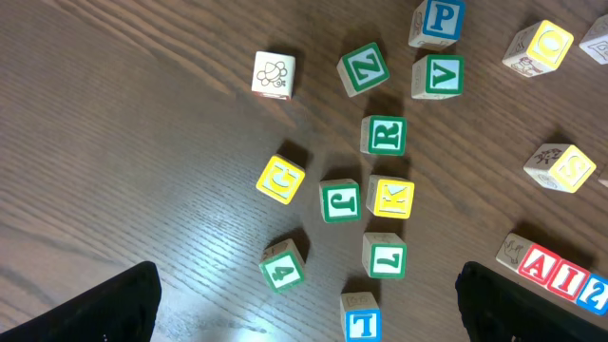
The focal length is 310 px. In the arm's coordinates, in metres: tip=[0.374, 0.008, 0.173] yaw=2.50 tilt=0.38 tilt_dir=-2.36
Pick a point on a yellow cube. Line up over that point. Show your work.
Yellow cube: at (281, 177)
Spot straight below the gripper: (294, 198)
Error right in the picture ~ -0.010 m
Error up in the picture ~ 0.017 m
Picture right, in the arm's axes = (cos(yaw), sin(yaw)) = (cos(2.50), sin(2.50)) = (-0.801, 0.598)
Picture up, in the arm's axes = (-sin(yaw), cos(yaw)) = (-0.598, -0.801)
Move = error right * picture right + error up * picture up = -0.010 * (-0.801, 0.598) + 0.017 * (-0.598, -0.801) = (-0.002, -0.020) m
Goal = tip + move = (0.374, 0.008) + (-0.002, -0.020) = (0.372, -0.012) m
Distance to move = sqrt((-0.002)**2 + (-0.020)**2) = 0.02010 m
Lined up before the move (within 0.02 m)? 0.02010 >= 0.02, so no
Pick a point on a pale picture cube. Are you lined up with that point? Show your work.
Pale picture cube: at (275, 66)
Spot straight below the gripper: (294, 198)
Error right in the picture ~ -0.014 m
Error up in the picture ~ 0.103 m
Picture right, in the arm's axes = (cos(yaw), sin(yaw)) = (cos(2.50), sin(2.50)) = (-0.801, 0.598)
Picture up, in the arm's axes = (-sin(yaw), cos(yaw)) = (-0.598, -0.801)
Move = error right * picture right + error up * picture up = -0.014 * (-0.801, 0.598) + 0.103 * (-0.598, -0.801) = (-0.050, -0.091) m
Goal = tip + move = (0.374, 0.008) + (-0.050, -0.091) = (0.324, -0.083) m
Distance to move = sqrt((-0.050)**2 + (-0.091)**2) = 0.104 m
Lined up (within 0.02 m)? 0.104 >= 0.02, so no
